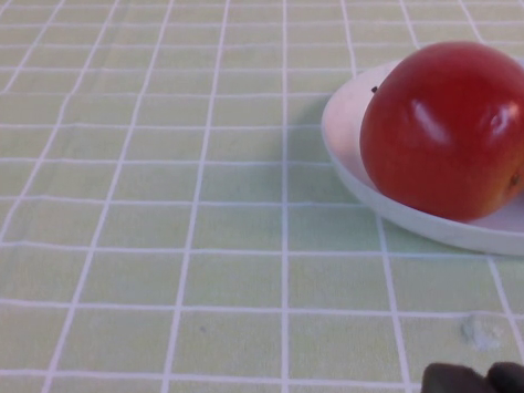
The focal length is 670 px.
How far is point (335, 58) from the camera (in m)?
0.48
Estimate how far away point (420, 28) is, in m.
0.51
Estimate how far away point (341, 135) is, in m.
0.38
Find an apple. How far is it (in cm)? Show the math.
Location: (458, 122)
Opposite edges: (424, 211), (487, 47)
Span in the image = √((487 - 424)² + (211 - 47)²) = 176 px
Physical span ≈ 7.8 cm
Depth = focal length · physical span / span in the image = 670 · 7.8 / 176 = 29.7 cm
